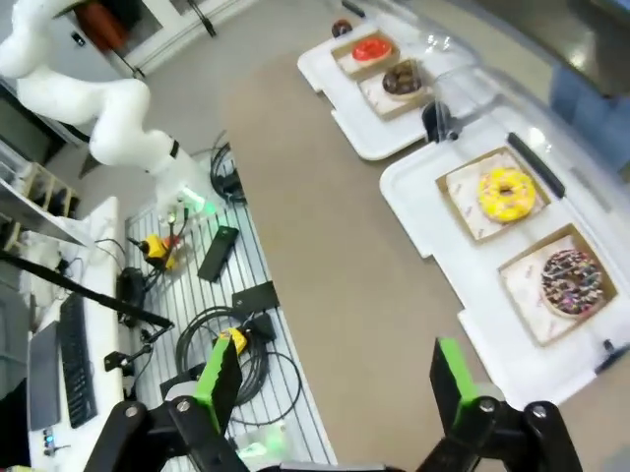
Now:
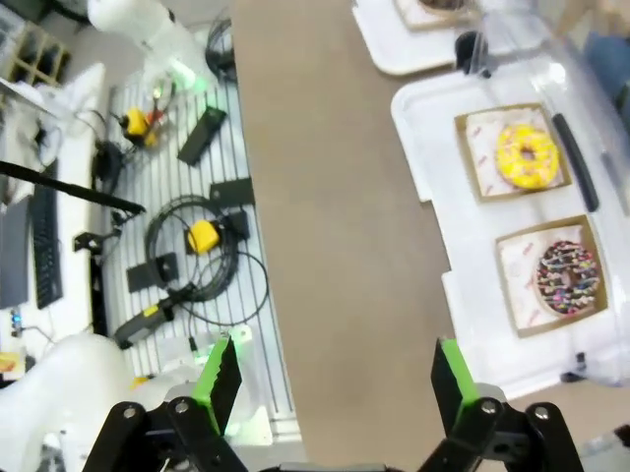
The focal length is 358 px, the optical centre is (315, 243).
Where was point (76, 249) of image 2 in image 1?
[107, 368]
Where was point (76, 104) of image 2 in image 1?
[95, 234]
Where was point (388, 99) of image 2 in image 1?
[376, 182]
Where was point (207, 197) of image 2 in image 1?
[230, 306]
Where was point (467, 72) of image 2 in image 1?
[437, 140]
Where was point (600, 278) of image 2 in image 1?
[602, 271]
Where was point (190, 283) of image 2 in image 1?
hidden
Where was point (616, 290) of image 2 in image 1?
[621, 275]
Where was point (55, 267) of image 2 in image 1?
[88, 387]
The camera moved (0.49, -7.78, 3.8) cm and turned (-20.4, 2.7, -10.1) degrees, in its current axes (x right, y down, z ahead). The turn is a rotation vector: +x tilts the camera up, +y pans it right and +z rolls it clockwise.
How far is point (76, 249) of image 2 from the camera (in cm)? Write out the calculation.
Same point in image 1: (107, 368)
Lens distortion: too large to triangulate
Depth by eye ≈ 75.6 cm
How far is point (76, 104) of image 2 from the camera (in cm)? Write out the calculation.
Same point in image 1: (95, 234)
Lens distortion: too large to triangulate
Depth by eye ≈ 88.0 cm
